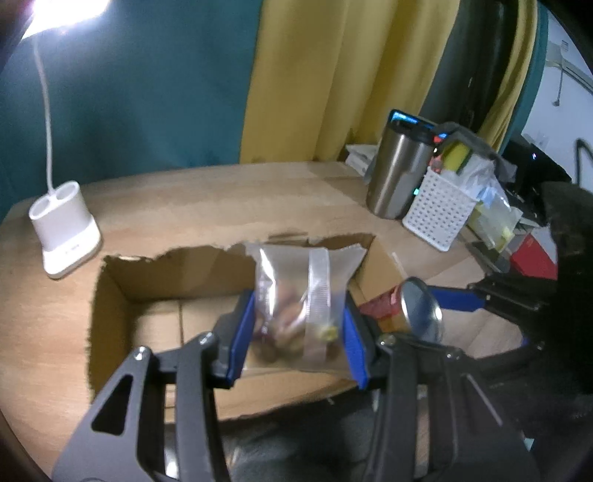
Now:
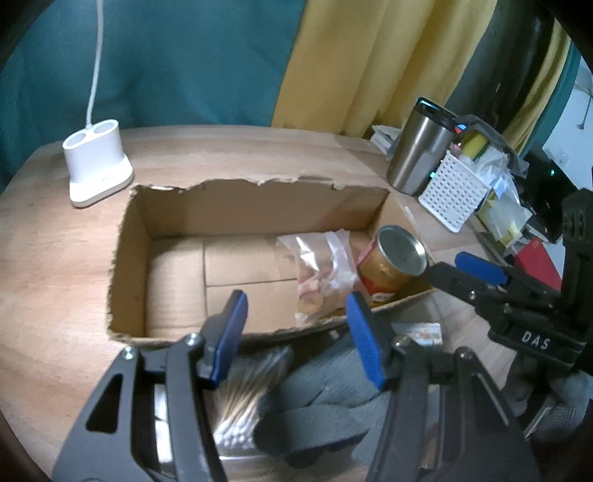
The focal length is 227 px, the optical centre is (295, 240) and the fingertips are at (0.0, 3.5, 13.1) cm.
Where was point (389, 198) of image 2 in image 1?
[374, 244]
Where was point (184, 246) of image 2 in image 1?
[160, 309]
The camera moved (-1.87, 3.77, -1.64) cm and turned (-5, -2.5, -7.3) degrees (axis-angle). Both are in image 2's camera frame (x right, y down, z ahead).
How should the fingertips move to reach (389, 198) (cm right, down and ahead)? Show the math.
Same point in image 1: (374, 244)
Lens distortion: too large to triangulate
Estimated depth: about 23.4 cm
Right of the camera: about 10.4 cm
Down from the camera: about -4.6 cm
Offset = (right, down, depth) - fingertips = (10.4, -4.6, 23.4) - (0.0, 3.5, 13.1) = (10.4, -8.1, 10.3) cm
If I closed now, would that point be between the fingertips? no
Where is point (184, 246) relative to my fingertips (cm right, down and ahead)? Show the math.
Same point in image 1: (160, 309)
Lens distortion: too large to triangulate
Estimated depth: about 19.7 cm
Right of the camera: about -10.6 cm
Down from the camera: about 0.6 cm
Offset = (right, down, depth) - fingertips = (-10.6, 0.6, 19.7) - (0.0, 3.5, 13.1) = (-10.6, -2.9, 6.6) cm
If I closed now, would that point be between the fingertips? no
